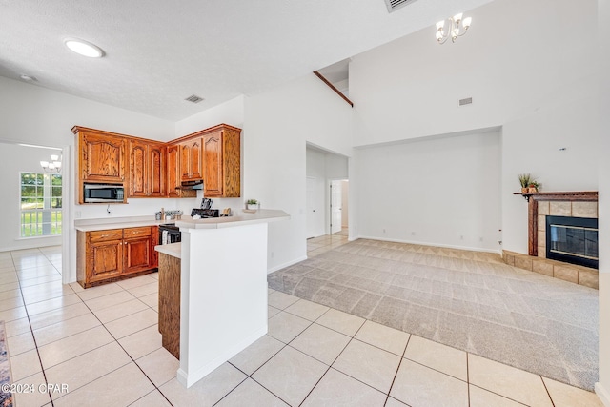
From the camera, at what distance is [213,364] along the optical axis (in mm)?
1747

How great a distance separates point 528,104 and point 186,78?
6.43 metres

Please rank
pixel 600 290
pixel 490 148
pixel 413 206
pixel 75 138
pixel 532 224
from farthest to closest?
pixel 413 206, pixel 490 148, pixel 532 224, pixel 75 138, pixel 600 290

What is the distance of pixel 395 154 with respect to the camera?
6773 millimetres

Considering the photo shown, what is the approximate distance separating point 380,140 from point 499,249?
4.03m

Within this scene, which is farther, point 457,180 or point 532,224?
point 457,180

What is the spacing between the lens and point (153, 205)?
453 cm

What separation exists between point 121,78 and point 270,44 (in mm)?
2250

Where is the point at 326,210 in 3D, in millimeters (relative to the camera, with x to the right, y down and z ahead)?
(777, 242, 7965)

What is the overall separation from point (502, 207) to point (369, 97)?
4.43m

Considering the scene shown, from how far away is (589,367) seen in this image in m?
1.75

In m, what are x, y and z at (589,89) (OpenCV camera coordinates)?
(5.04, -2.03, 3.90)

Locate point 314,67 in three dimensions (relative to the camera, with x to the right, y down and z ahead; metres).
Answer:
(0.11, -1.72, 2.77)

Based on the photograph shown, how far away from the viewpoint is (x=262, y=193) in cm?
384

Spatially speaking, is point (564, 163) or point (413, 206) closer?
point (564, 163)

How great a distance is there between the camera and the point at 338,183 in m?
8.42

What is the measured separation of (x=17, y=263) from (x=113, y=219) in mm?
2617

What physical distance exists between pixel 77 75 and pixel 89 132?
2.88 feet

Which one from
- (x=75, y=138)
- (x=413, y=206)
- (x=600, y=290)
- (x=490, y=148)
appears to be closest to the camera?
(x=600, y=290)

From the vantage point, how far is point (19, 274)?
3908 mm

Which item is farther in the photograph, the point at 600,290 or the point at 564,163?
the point at 564,163

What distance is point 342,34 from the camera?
7.15ft

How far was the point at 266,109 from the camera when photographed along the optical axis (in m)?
3.89
